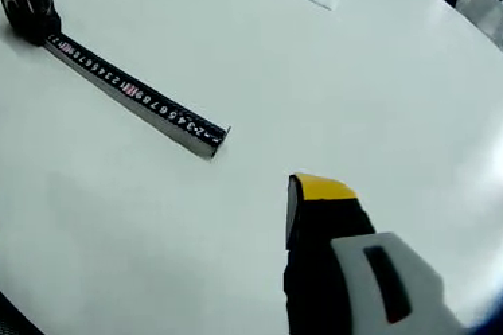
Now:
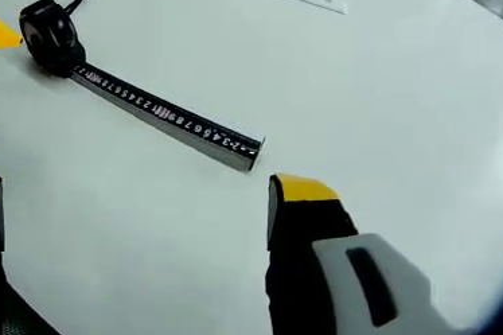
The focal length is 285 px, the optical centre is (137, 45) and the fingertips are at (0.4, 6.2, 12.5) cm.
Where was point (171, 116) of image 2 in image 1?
[138, 94]
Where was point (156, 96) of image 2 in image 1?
[125, 72]
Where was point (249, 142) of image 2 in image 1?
[213, 129]
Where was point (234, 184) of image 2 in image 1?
[198, 171]
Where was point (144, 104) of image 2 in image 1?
[113, 79]
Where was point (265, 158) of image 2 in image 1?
[228, 146]
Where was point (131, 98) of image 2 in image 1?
[100, 73]
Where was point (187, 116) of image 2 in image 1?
[154, 96]
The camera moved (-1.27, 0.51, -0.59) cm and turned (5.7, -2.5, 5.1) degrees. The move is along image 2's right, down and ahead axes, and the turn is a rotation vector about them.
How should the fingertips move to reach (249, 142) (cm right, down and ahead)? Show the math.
Match in image 1: (213, 129)
Lens distortion: too large to triangulate
Estimated depth ≈ 22.9 cm
Right of the camera ≈ 9.9 cm
Down from the camera ≈ 8.6 cm
Offset = (right, down, depth) − fingertips = (9.9, 8.6, 22.9) − (0.4, 6.2, 12.5) = (9.5, 2.4, 10.4) cm
Between the fingers? no
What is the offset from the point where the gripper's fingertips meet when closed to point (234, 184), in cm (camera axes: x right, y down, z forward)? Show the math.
Match in image 1: (198, 171)
Lens distortion: too large to triangulate
Estimated depth ≈ 21.2 cm
Right of the camera ≈ 8.2 cm
Down from the camera ≈ 11.9 cm
Offset = (right, down, depth) − fingertips = (8.2, 11.9, 21.2) − (0.4, 6.2, 12.5) = (7.8, 5.7, 8.7) cm
Between the fingers? no
